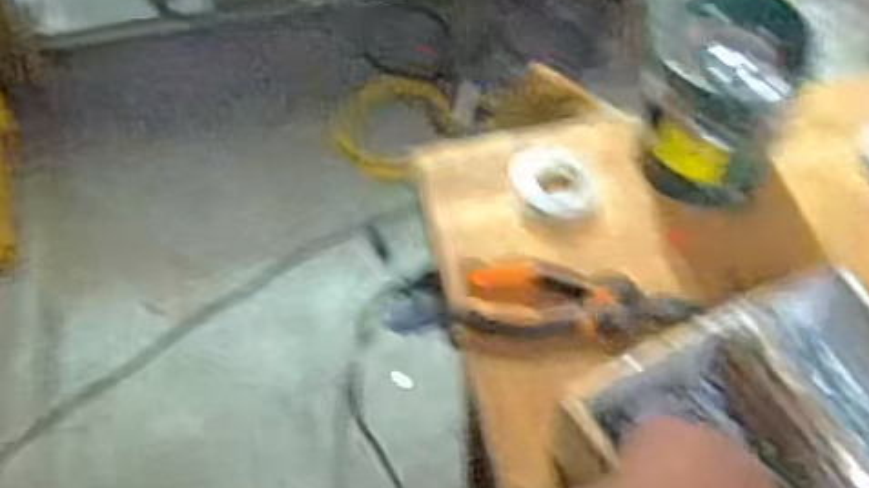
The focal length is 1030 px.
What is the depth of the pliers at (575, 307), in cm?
73.0
